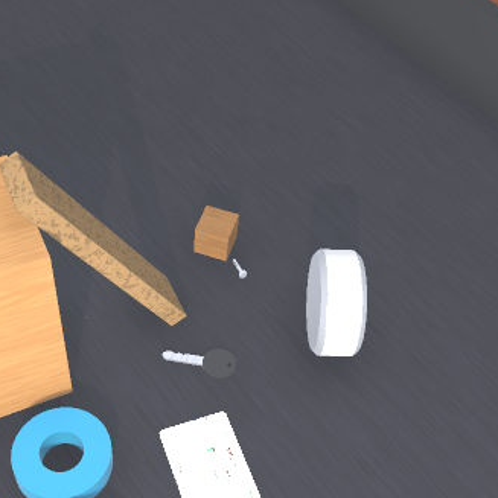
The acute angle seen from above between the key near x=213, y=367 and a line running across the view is 1°.
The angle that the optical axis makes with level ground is 50°.
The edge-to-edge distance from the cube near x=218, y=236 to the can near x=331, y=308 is 76mm.
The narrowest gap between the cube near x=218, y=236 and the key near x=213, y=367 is 95mm.
